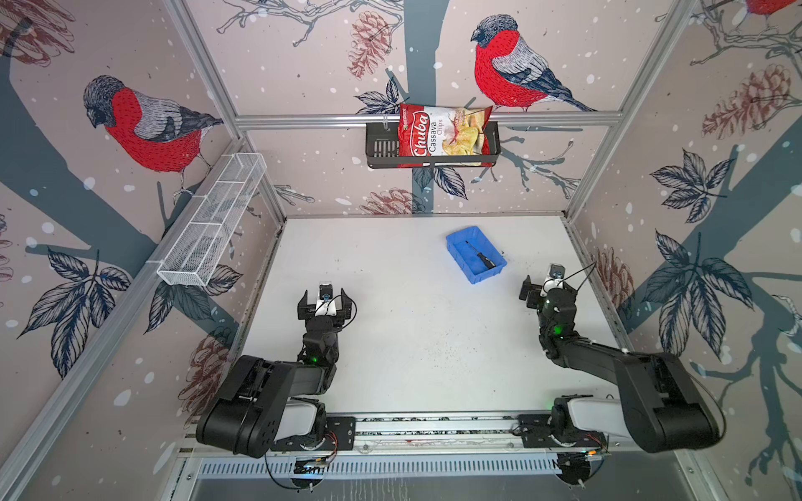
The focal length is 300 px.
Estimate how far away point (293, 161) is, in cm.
108.7
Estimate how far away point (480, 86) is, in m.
0.903
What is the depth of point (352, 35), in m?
0.803
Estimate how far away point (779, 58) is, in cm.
54.3
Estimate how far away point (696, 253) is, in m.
0.716
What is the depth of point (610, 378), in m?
0.520
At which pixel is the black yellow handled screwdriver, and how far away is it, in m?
(489, 264), 1.053 m
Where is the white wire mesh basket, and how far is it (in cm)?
(191, 261), 70.8 cm
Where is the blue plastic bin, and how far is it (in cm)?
(464, 245), 112.6 cm
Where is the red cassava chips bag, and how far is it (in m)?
(423, 130), 0.891 m
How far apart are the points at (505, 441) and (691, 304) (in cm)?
55.8
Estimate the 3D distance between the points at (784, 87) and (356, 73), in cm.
90.9
